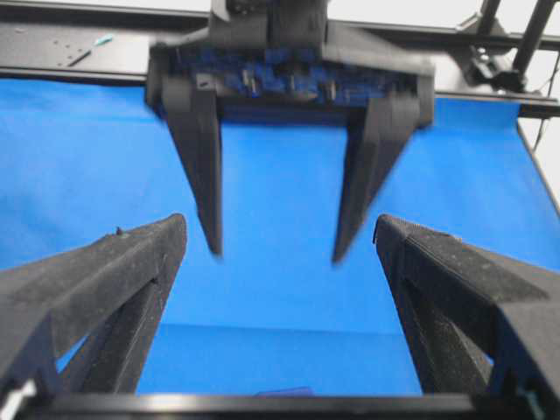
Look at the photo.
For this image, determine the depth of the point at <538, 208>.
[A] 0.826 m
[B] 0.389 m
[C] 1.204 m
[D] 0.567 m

[D] 0.567 m

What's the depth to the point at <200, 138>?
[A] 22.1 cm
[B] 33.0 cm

[A] 22.1 cm

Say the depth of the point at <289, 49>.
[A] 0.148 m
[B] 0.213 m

[B] 0.213 m

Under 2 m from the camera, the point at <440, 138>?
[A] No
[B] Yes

[B] Yes

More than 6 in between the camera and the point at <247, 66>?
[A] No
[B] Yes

[B] Yes

